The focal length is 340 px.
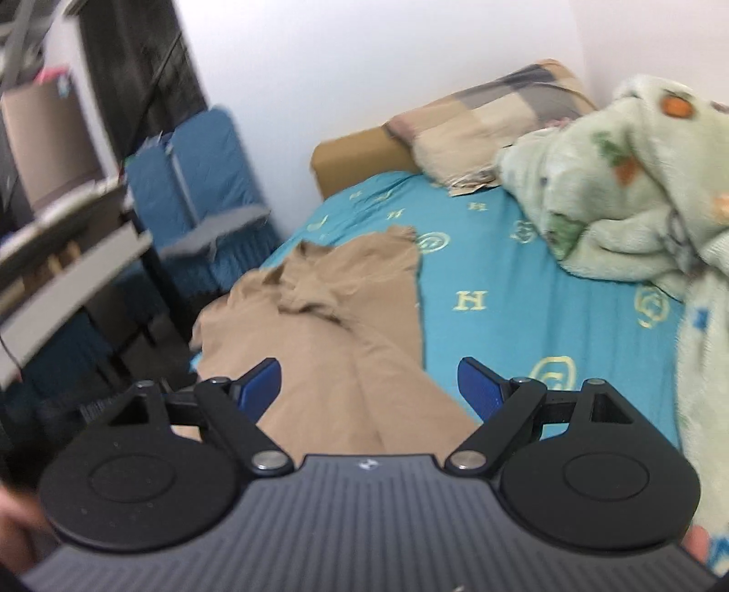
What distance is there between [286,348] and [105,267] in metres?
0.62

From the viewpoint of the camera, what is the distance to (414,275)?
521mm

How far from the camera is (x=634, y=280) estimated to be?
1.172ft

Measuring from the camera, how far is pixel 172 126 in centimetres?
143.9

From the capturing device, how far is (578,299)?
1.283 ft

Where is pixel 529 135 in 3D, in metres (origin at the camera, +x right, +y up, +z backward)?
(0.357, 0.330, -0.654)

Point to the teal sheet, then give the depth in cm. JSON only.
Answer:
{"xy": [492, 283], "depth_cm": 48.5}

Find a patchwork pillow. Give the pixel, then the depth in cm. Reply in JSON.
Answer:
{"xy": [483, 123], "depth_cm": 86.8}

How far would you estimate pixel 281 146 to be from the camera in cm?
130.6

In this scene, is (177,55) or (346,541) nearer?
(346,541)

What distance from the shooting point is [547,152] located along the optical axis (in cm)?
49.2

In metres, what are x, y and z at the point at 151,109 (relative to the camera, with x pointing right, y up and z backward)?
(-1.194, 0.936, -1.385)

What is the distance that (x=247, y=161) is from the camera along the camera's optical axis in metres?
1.36

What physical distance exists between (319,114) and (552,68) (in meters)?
0.88

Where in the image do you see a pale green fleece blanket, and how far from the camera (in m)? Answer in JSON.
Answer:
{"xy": [629, 196], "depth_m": 0.341}

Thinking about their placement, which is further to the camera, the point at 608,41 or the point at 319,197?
the point at 319,197

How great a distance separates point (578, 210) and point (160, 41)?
1.99 meters

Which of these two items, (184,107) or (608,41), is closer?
(608,41)

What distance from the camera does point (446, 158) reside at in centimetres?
87.1

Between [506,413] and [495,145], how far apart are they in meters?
0.93
